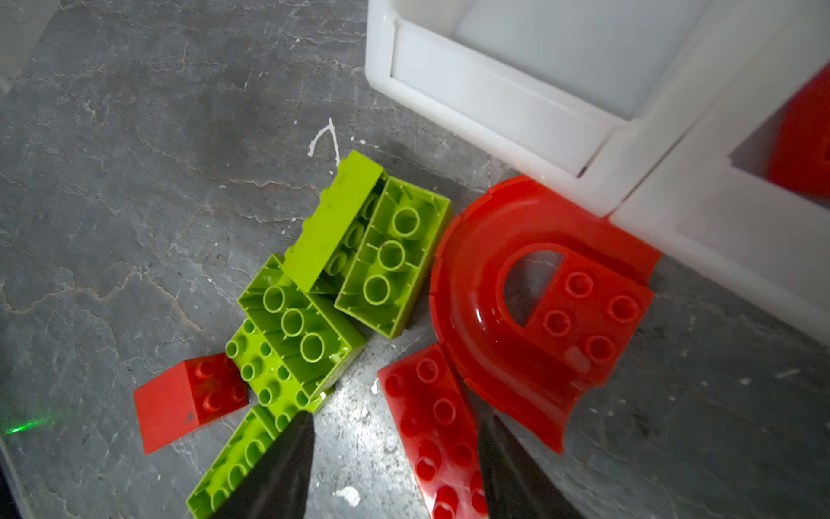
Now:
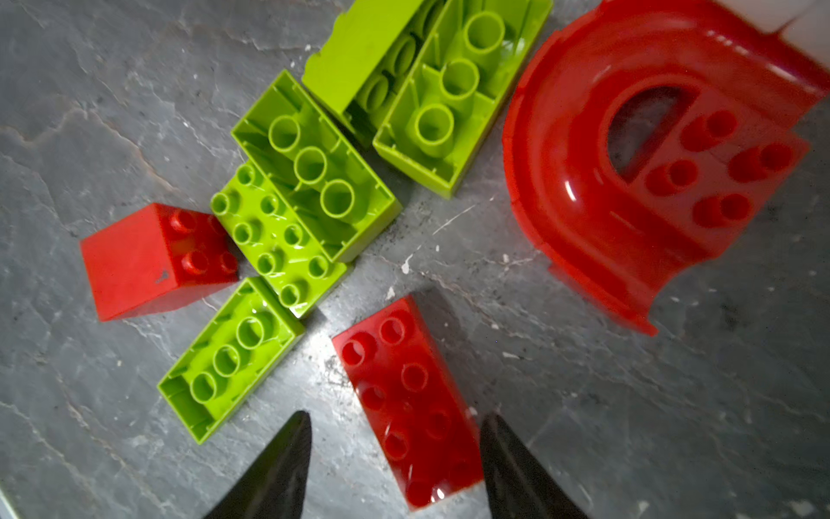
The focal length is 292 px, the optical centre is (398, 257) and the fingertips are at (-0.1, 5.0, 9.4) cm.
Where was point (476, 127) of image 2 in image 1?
[408, 287]
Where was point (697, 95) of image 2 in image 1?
[561, 261]
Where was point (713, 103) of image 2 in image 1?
[572, 267]
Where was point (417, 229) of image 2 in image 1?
[380, 356]
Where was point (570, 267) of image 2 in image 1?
[490, 398]
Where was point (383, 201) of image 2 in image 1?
[344, 349]
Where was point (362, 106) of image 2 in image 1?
[328, 273]
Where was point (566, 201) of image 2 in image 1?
[482, 339]
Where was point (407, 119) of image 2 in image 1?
[358, 285]
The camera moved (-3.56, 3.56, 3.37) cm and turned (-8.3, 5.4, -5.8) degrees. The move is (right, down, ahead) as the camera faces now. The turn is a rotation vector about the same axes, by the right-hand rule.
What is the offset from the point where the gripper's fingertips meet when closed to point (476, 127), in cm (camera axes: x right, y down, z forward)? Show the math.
Same point in image 1: (408, 287)
Lens distortion: small, but non-square pixels can throw off triangulation
Depth by eye ≈ 10.2 cm
Right of the camera ≈ 2.7 cm
Down from the camera ≈ -4.3 cm
Offset = (right, down, depth) - fingertips = (2.7, -4.3, 10.2) - (-0.1, 5.0, 9.4) = (2.8, -9.3, 0.8) cm
Between the fingers? no
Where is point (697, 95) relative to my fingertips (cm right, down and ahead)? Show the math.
Same point in image 1: (561, 261)
Lens distortion: small
Without the rotation = (561, 261) rotated by (8.3, -5.4, 5.8) degrees = (528, 234)
Parallax in x = 528 - 697 = -169 px
Pixels from centre = 528 - 398 = 130 px
Depth = (focal length · move right - pixels from centre · move ahead) / parallax = (292 · (-3.56) - 130 · 3.37) / (-169) = (-1039.52 - 438.1) / (-169) = -1477.62 / (-169) = 8.7 cm
Right of the camera ≈ 8.9 cm
Down from the camera ≈ -4.6 cm
Offset = (right, down, depth) - fingertips = (8.9, -4.6, 8.7) - (-0.1, 5.0, 9.4) = (9.0, -9.6, -0.7) cm
Between the fingers? no
